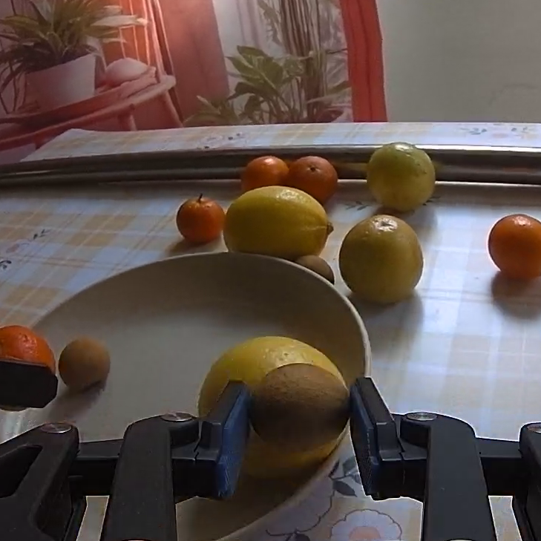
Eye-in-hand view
Query: If an outpainting tool extended the scene outward past the kiwi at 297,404, away from the small orange at 520,243, which border would grow, right or left?
Result: Left.
Query: Trimming the image from the bottom edge upward, which of the kiwi or the small orange at 520,243 stays visible longer?
Result: The small orange.
Query: Keeping the kiwi visible while masking the small orange at 520,243, from which side of the image should a card slide in: left or right?
Result: Right.
Query: If a level laser beam moves downward across the image from its top, which of the kiwi or the small orange at 520,243 does it cross first?
Result: The small orange.
